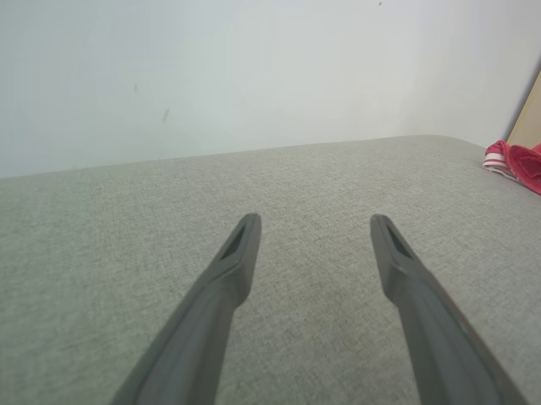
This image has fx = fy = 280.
Prompt: Given the white wall at [226, 73] and point [444, 163], return the one farther from the camera.
Response: The white wall at [226, 73], I'd say.

Prompt: Point [109, 77]: more than 23 inches from the lens or not?
Response: No

Prompt: Of point [289, 110] and point [519, 224], which is a longer way from the camera?
Response: It's point [289, 110].

